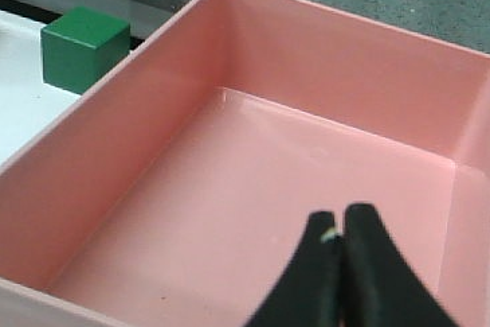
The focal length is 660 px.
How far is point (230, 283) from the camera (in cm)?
40.0
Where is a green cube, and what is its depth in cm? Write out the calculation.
Location: (83, 42)
Edge pixels: (68, 89), (94, 11)
Apparent size = √((94 − 68)² + (89 − 11)²) = 82 px
Actual size ≈ 6.6 cm
Distance = focal length × actual size ÷ apparent size = 660 × 6.6 ÷ 82 = 53.1 cm
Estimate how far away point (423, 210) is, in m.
0.49
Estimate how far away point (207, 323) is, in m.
0.37
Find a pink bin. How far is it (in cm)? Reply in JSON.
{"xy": [90, 268], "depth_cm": 38.7}
